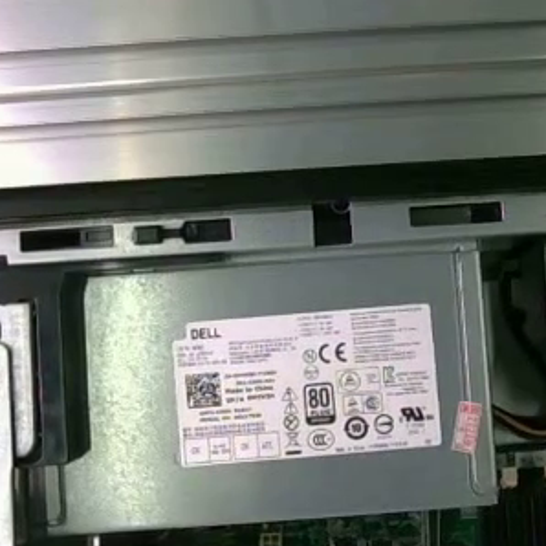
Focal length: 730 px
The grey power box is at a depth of 0.216 metres.
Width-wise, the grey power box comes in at 0.076 metres.
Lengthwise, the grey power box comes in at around 0.118 metres.
